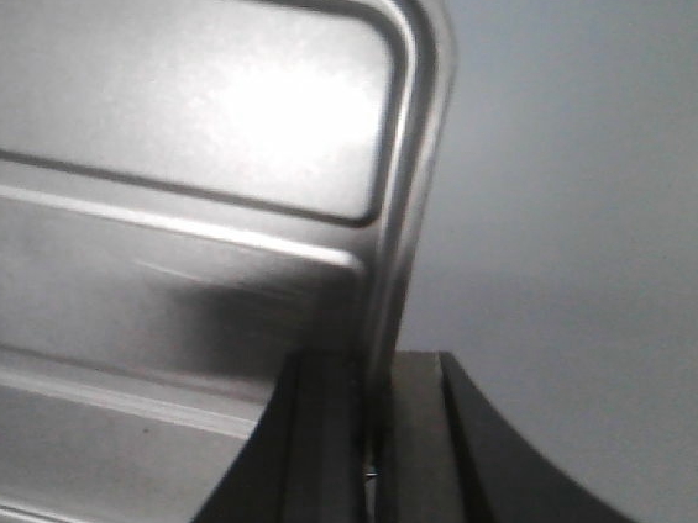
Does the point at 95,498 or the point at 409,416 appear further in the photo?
the point at 95,498

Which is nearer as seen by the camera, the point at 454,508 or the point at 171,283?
the point at 454,508

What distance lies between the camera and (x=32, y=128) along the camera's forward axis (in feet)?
0.381

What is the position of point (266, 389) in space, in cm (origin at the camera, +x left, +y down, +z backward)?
(1.7, 2.6, -12.8)

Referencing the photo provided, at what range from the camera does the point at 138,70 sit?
0.367 feet

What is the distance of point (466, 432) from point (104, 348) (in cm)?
7.9

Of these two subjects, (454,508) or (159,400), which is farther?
(159,400)

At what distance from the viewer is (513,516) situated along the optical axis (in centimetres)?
6.7

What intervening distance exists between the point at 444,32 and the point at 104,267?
78mm

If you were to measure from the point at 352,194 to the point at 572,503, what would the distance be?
0.064m

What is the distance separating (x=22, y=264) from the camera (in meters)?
0.123

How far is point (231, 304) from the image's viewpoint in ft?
0.393

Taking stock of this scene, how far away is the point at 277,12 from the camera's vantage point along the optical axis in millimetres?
106

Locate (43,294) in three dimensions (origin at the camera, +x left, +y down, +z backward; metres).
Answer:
(0.061, 0.006, -0.125)

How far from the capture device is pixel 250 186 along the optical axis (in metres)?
0.116

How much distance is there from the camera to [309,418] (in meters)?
0.092

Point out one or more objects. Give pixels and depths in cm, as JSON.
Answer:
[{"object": "tray", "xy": [178, 140], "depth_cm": 11.4}]
